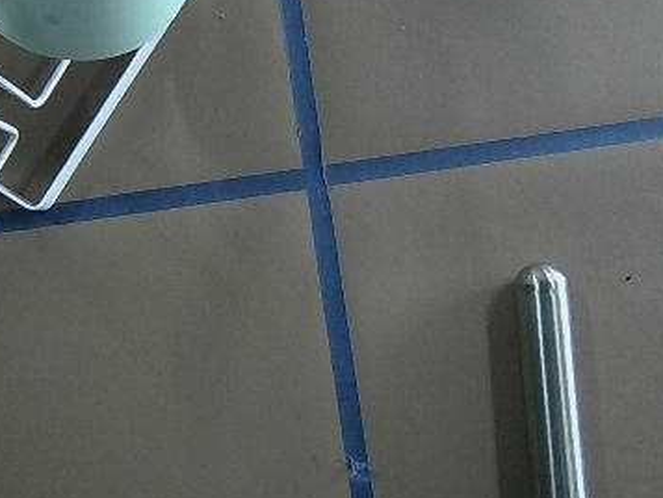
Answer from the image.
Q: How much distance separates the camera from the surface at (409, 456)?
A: 394 mm
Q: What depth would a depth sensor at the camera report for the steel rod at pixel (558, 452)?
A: 379 mm
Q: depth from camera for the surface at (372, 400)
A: 393 mm
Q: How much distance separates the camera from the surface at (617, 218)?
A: 397 mm
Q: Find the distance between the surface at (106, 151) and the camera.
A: 387 mm
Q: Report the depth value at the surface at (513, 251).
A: 395 mm
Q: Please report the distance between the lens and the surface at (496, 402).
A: 395 mm
